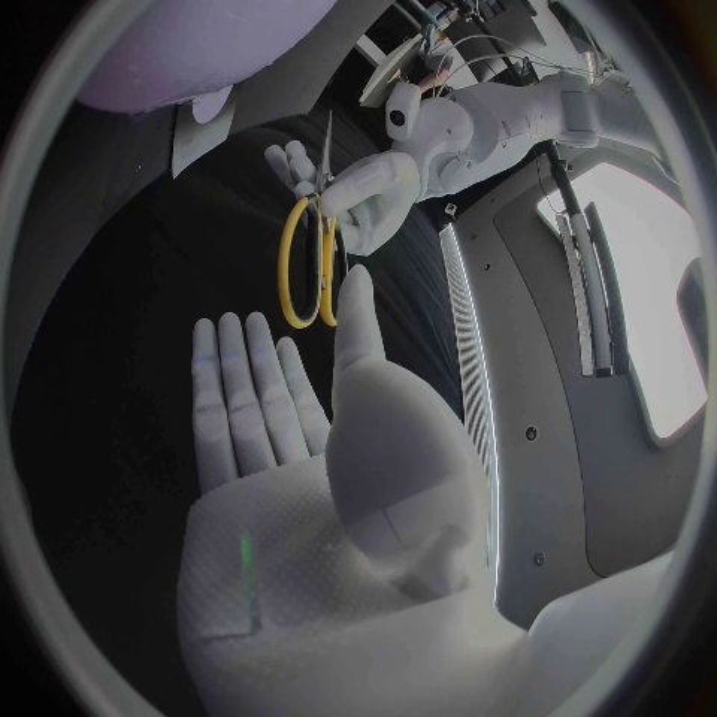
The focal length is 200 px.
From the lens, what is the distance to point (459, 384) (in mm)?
1563

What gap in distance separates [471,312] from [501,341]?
0.434 meters

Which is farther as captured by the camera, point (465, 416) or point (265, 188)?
point (465, 416)

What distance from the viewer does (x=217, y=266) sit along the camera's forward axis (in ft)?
1.602

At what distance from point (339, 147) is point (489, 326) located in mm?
1801

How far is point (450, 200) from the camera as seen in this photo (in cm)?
232.6

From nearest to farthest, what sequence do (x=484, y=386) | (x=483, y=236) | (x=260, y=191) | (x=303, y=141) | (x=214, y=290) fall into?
(x=214, y=290) < (x=260, y=191) < (x=303, y=141) < (x=484, y=386) < (x=483, y=236)

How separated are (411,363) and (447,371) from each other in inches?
20.70

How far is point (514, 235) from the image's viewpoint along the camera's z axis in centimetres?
152.8

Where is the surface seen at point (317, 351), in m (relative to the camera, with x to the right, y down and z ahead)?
(-0.121, -0.017, 0.678)

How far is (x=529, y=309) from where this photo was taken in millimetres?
1223

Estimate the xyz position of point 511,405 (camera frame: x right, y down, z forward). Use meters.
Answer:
(1.127, 0.272, 1.147)

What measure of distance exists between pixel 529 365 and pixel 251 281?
1.697m

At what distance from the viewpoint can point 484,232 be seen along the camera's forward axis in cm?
189.9

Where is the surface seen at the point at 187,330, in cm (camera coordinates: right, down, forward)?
(-41.3, -5.4, 39.7)

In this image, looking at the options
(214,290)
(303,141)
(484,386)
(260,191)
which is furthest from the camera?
(484,386)

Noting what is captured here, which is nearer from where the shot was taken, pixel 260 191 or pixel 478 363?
pixel 260 191

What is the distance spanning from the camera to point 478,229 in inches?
78.39

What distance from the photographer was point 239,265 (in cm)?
54.1

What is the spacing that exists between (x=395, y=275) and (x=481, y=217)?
1.850 meters

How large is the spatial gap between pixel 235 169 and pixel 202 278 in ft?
1.564

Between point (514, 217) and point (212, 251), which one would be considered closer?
point (212, 251)

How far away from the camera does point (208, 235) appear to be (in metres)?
0.483
